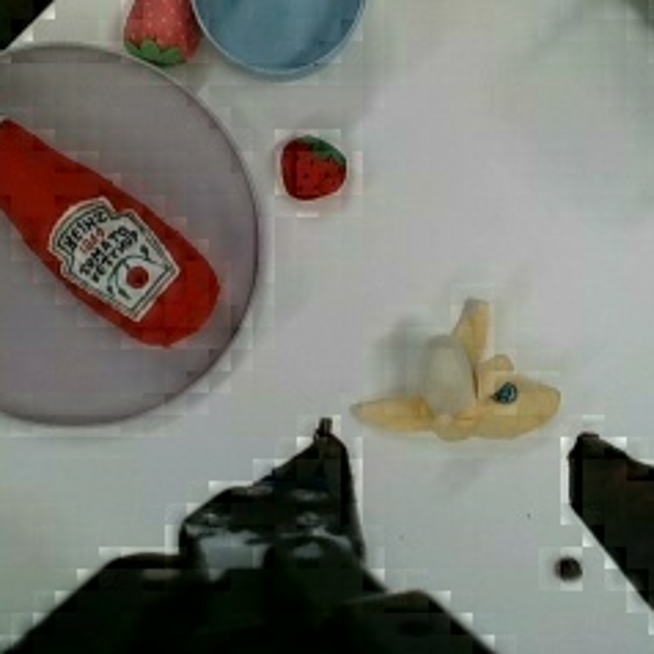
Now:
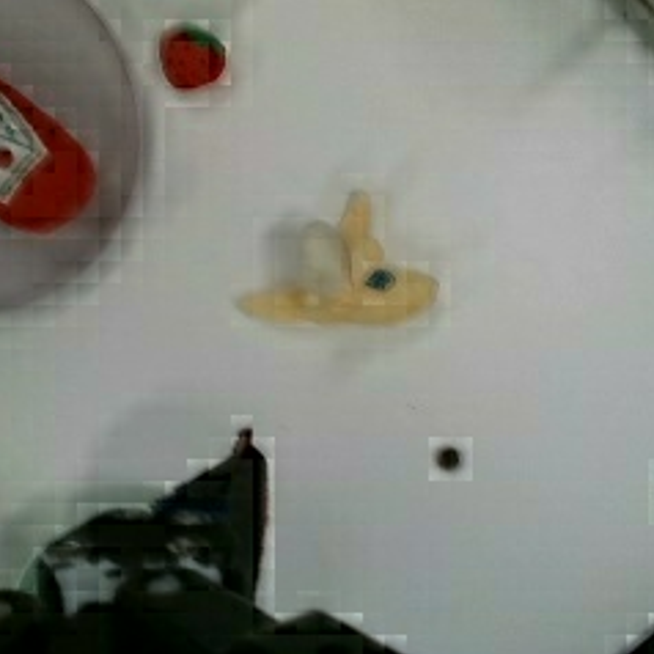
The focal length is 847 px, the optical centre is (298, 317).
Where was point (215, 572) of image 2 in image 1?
on the gripper
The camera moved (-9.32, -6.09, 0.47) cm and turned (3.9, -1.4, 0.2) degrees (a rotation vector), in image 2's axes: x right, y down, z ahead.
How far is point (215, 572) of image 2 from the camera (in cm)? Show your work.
In image 1: it moves with the camera, so can't triangulate
Estimated depth ≈ 10.9 cm
